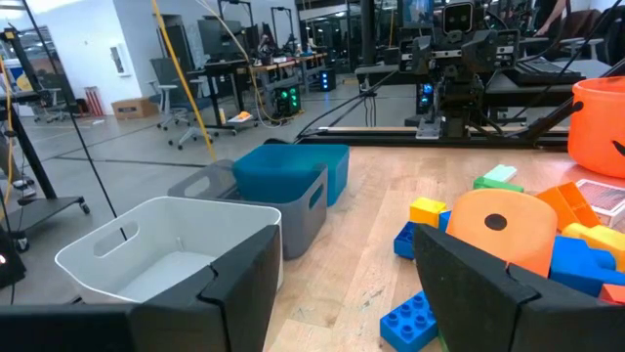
The white bin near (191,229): how far in front of the fingers, along the direction the hand points? [m] Tell me briefly.
Around 0.261 m forward.
From the tips of the fingers, how far forward along the approach axis is the orange soft die near (502,220)? [m] Tell me briefly.
0.143 m ahead.
The white bin, left or right of the fingertips, and how much? [m] Tell me briefly.
Approximately 0.169 m to the left.
Identify whether the orange soft die near (502,220) is left or right of the gripper in the image. Tell me briefly.
That's right.
